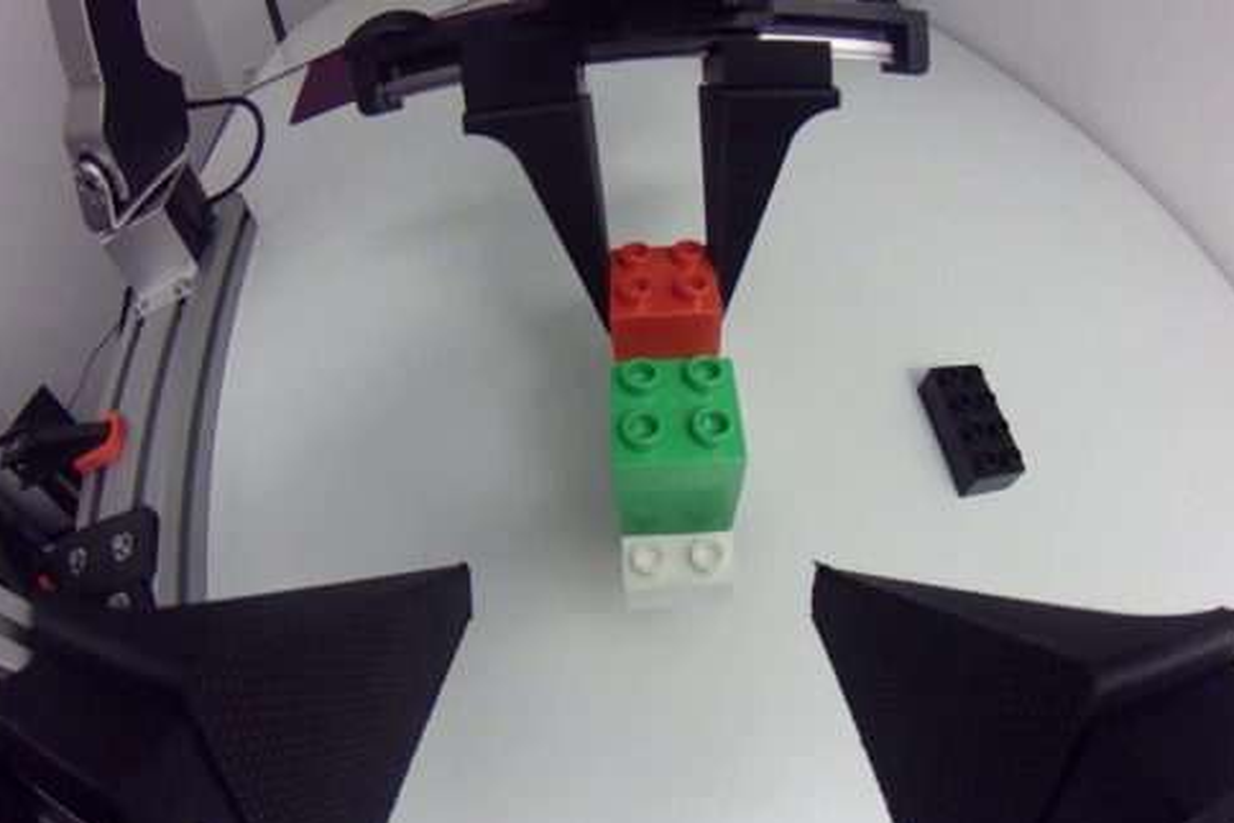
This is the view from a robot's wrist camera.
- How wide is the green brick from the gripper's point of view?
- 0.03 m.
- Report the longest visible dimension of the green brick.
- 0.05 m.
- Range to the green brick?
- 0.14 m.
